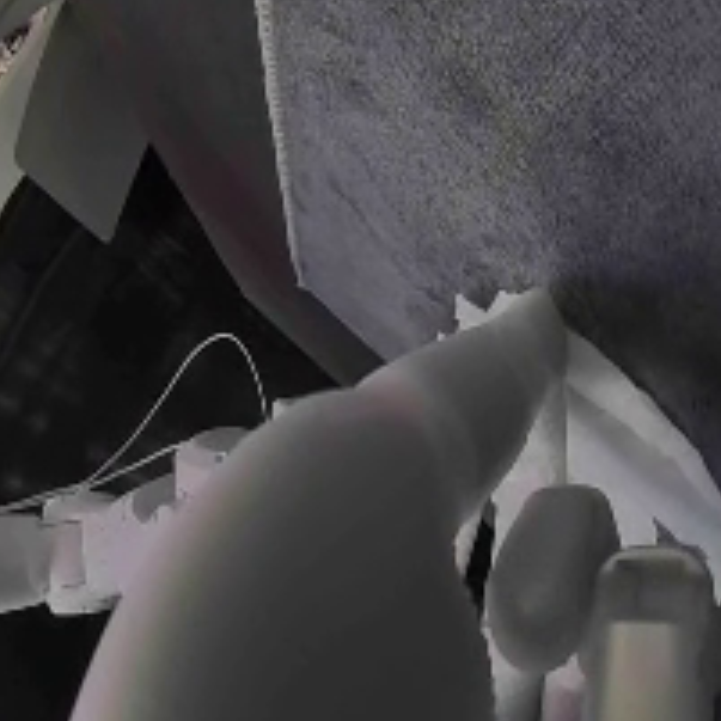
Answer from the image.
Say whether pixel 188,141 is located less than 61 centimeters from the camera that shot this.
Options: No | Yes
Yes

What's the depth to pixel 16,407?
Options: 125 centimeters | 61 centimeters
125 centimeters

whether pixel 148,238 is farther from the viewer than pixel 636,98
Options: No | Yes
Yes

Find the depth of pixel 141,421.
Options: 124 centimeters | 254 centimeters
124 centimeters

